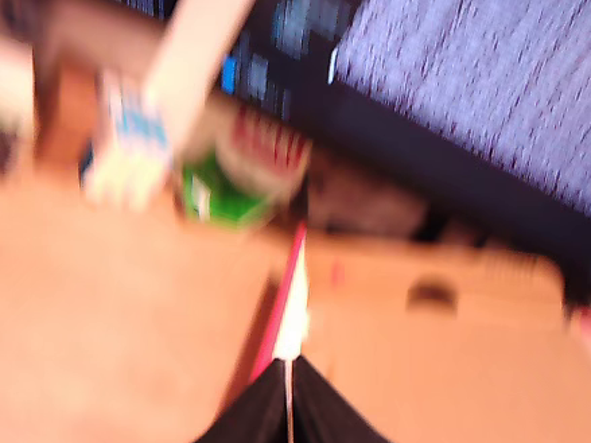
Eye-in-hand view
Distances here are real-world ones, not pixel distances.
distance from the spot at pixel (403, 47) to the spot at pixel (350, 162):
10.0 centimetres
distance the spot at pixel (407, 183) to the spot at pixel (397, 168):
1.6 centimetres
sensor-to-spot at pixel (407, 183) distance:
52.8 centimetres
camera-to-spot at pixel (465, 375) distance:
41.0 centimetres
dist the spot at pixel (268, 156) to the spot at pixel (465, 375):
28.6 centimetres
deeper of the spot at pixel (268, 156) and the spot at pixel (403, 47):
the spot at pixel (268, 156)
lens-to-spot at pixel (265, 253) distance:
56.0 centimetres
